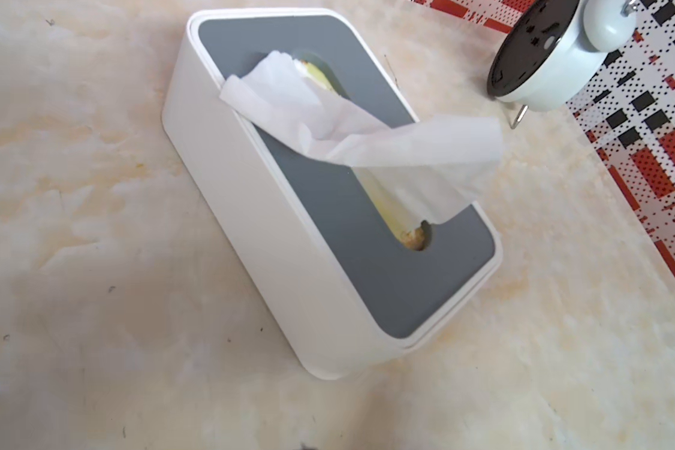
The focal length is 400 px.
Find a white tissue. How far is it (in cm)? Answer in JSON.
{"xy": [432, 160], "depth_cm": 15.4}
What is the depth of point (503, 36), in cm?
57.4
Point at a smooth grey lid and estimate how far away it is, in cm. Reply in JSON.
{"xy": [404, 283], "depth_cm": 18.4}
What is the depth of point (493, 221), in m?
0.355
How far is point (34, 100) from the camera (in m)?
0.202
